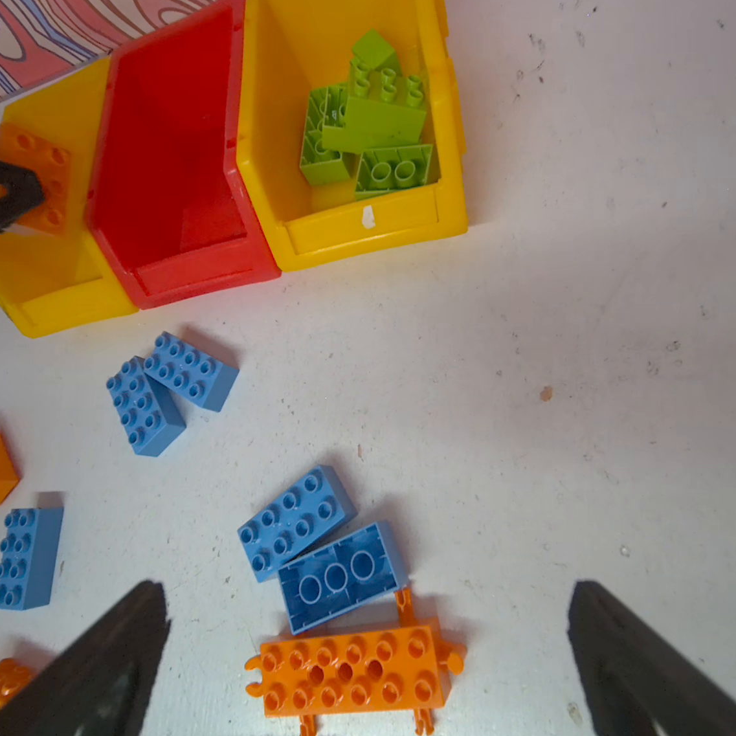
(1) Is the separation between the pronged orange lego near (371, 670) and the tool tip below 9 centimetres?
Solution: Nope.
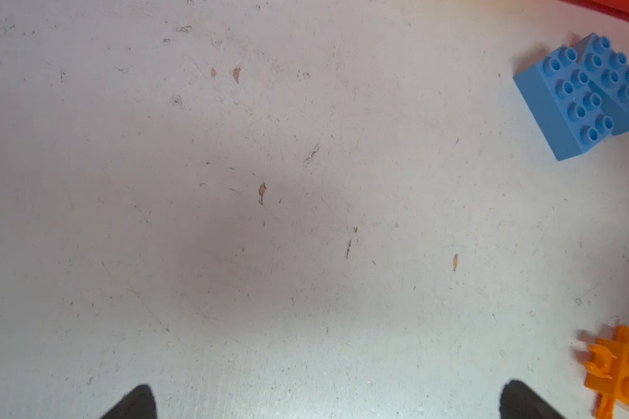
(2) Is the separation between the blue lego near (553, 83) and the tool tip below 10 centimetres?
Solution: Nope.
